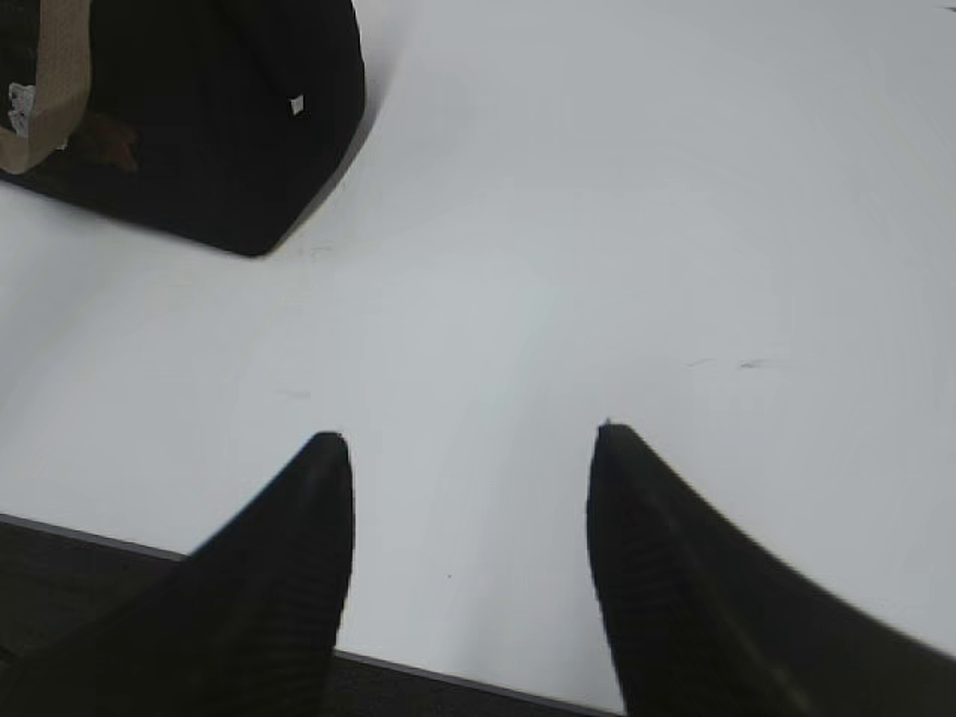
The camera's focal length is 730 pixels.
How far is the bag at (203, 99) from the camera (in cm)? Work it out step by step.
Physical size ≈ 15.3 cm
Edge pixels: (92, 67), (350, 143)
Apparent size = √((350 − 92)² + (143 − 67)²) = 269 px
Distance = focal length × physical size / apparent size = 730 × 15.3 / 269 = 41.5 cm
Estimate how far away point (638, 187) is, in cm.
49.1
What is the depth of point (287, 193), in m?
0.447
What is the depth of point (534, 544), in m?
0.352
